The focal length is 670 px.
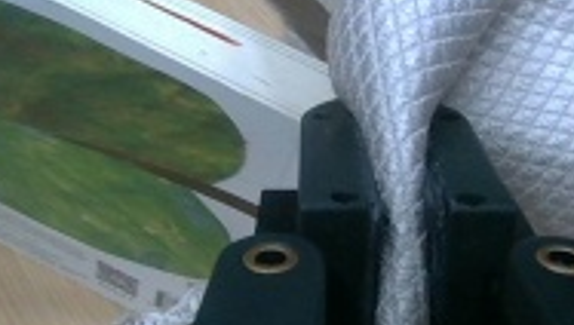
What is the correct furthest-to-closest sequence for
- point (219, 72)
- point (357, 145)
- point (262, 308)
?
point (219, 72) > point (357, 145) > point (262, 308)

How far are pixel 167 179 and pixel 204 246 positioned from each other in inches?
0.94

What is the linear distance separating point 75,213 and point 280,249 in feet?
0.431

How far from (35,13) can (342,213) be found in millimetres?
92

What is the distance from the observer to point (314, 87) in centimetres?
12.1

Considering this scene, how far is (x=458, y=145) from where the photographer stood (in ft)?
0.291

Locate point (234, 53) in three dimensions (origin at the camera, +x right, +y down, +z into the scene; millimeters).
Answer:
(-9, -20, 122)

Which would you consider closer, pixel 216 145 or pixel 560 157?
pixel 560 157

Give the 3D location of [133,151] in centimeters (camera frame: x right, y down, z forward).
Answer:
(-3.6, -0.3, 16.0)

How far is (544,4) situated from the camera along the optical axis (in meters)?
0.108

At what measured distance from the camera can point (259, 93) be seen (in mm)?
116

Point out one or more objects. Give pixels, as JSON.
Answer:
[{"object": "white quilted cloth", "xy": [492, 35]}]

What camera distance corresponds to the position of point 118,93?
0.457 feet

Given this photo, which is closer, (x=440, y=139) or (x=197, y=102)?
(x=440, y=139)

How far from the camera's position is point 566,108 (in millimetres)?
106

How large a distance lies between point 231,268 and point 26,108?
0.118 metres

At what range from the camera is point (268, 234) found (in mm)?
75

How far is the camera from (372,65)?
0.302 ft
